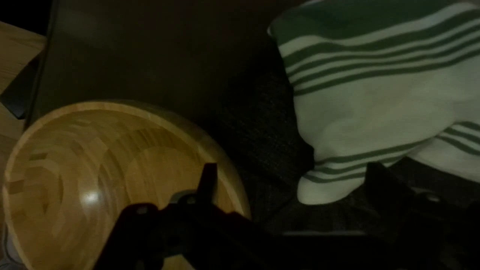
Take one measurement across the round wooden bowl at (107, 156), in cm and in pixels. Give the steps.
Physical span ≈ 25.5 cm
Edge pixels: (4, 212), (215, 142)
Apparent span = √((215 − 4)² + (212 − 142)²) = 222 px
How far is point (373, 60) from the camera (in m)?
0.298
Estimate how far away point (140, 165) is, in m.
0.406
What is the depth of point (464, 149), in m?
0.287
